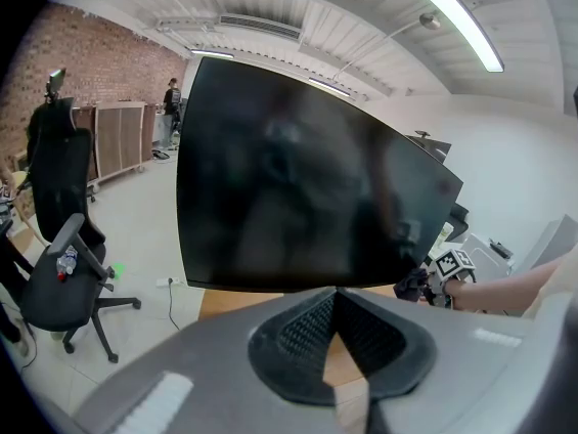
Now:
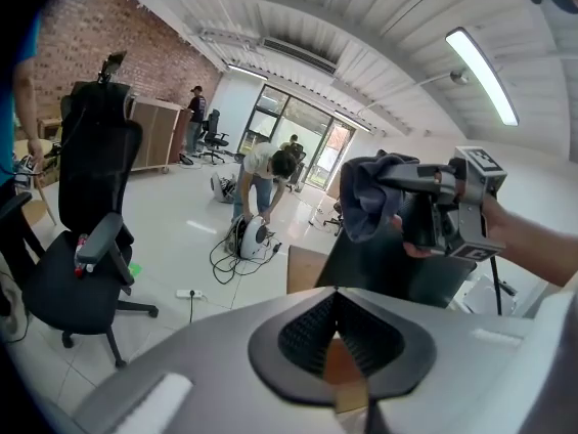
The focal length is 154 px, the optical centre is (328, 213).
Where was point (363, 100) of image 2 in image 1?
[337, 63]
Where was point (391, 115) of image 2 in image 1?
[369, 75]
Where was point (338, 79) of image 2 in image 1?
[306, 44]
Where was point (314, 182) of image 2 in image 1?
hidden
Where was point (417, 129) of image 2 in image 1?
[399, 88]
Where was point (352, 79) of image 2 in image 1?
[321, 42]
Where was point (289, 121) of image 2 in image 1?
hidden
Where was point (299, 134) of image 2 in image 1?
hidden
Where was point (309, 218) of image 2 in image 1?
hidden
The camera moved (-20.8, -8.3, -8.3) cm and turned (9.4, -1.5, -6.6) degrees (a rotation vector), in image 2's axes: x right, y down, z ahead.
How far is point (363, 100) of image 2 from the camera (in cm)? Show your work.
Same point in image 1: (337, 63)
Lens distortion: too large to triangulate
Estimated depth ≈ 317.4 cm
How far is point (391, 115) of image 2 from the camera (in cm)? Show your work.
Same point in image 1: (369, 75)
Lens distortion: too large to triangulate
Estimated depth ≈ 339.9 cm
